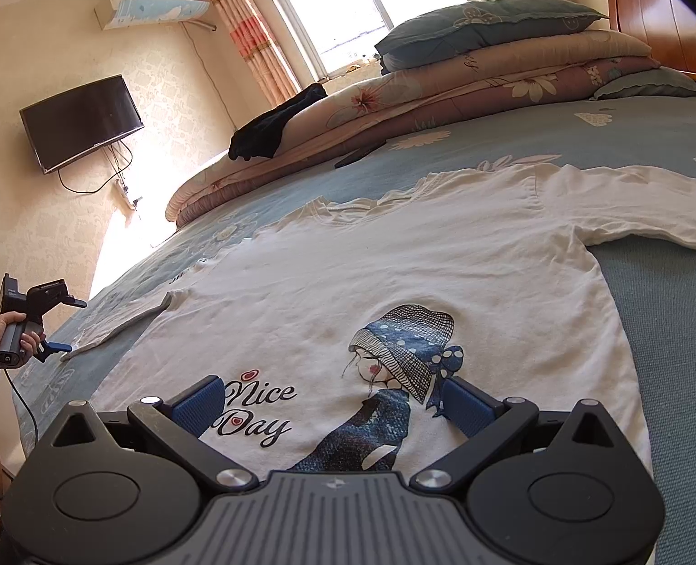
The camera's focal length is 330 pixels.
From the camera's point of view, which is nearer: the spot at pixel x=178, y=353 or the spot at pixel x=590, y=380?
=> The spot at pixel x=590, y=380
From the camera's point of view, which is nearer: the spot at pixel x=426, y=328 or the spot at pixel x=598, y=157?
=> The spot at pixel x=426, y=328
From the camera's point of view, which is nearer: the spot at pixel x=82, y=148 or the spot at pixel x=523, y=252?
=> The spot at pixel x=523, y=252
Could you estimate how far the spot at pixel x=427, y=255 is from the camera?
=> ~0.265 m
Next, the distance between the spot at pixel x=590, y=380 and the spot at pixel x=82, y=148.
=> ~2.063 m
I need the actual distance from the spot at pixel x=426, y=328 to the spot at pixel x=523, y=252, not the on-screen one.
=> ~0.089 m
